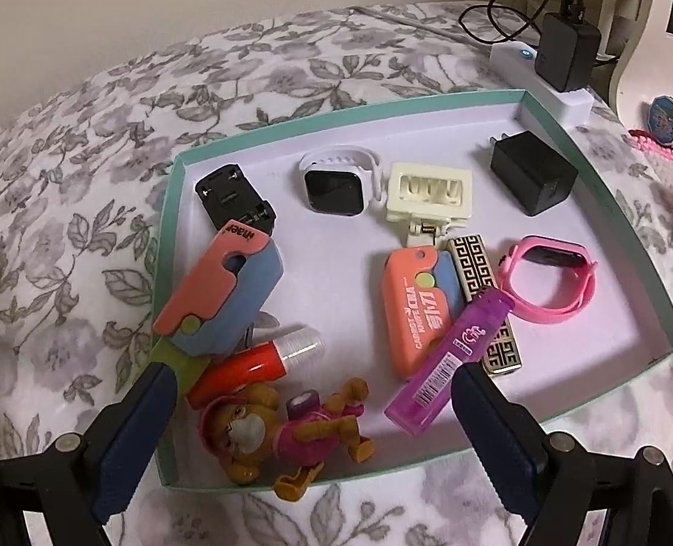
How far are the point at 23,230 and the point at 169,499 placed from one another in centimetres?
31.8

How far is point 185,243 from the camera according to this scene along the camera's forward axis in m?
0.234

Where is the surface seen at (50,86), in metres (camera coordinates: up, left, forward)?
(0.337, 0.510, 0.446)

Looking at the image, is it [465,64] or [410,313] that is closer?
[410,313]

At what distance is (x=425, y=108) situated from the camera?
254 millimetres

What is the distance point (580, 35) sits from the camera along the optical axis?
0.633ft

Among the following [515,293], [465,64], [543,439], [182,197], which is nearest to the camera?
[543,439]

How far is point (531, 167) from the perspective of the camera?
0.667 ft

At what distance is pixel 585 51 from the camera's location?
0.206m

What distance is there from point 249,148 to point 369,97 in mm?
120

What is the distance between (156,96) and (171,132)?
81 mm

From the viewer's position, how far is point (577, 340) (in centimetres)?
17.5

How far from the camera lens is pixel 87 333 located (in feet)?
0.701

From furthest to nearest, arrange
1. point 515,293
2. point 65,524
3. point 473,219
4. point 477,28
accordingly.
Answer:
point 477,28 → point 473,219 → point 515,293 → point 65,524

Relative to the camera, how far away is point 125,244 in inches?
9.81

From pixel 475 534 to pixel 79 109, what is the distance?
2.044 ft

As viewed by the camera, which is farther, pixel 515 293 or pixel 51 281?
pixel 51 281

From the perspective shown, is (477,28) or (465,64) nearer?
(465,64)

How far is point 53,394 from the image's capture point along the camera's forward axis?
0.191 meters

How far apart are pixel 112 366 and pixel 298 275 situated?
13.6cm

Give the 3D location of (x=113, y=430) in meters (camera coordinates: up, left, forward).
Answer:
(-0.038, 0.053, 0.070)

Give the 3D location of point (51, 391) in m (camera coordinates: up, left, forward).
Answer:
(-0.086, 0.200, 0.193)

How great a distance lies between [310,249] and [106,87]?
450 mm
